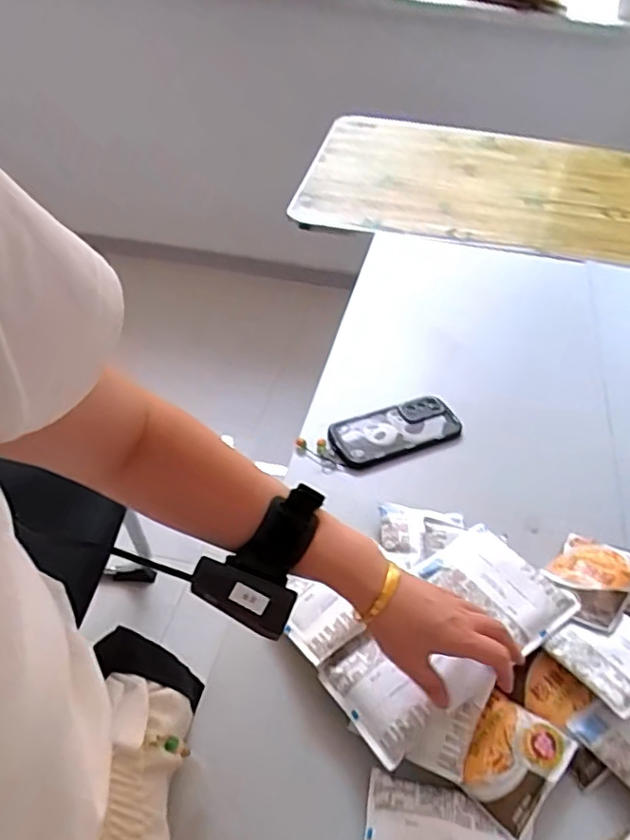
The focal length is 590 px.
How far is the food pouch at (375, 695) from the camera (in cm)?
49.5
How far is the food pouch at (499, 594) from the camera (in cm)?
56.4
